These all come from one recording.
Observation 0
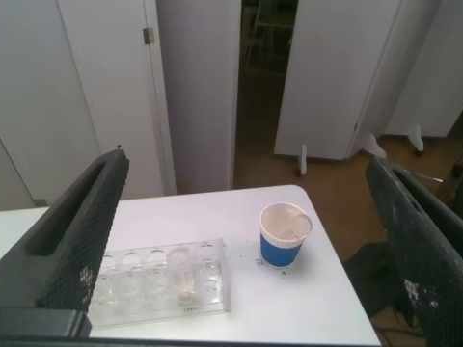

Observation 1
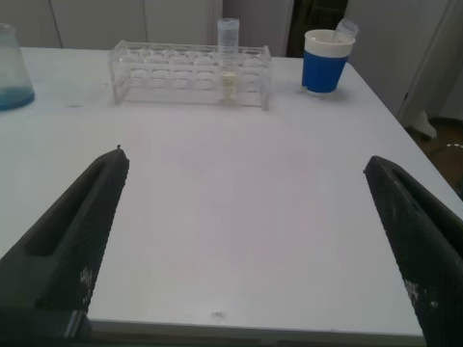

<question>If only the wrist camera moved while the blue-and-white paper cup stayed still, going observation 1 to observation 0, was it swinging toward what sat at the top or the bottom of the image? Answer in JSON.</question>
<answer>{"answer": "the top"}</answer>
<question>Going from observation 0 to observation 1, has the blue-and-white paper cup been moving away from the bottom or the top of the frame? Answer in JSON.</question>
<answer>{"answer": "the bottom"}</answer>
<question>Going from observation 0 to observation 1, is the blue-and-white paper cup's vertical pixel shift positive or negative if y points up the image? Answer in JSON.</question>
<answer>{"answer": "positive"}</answer>
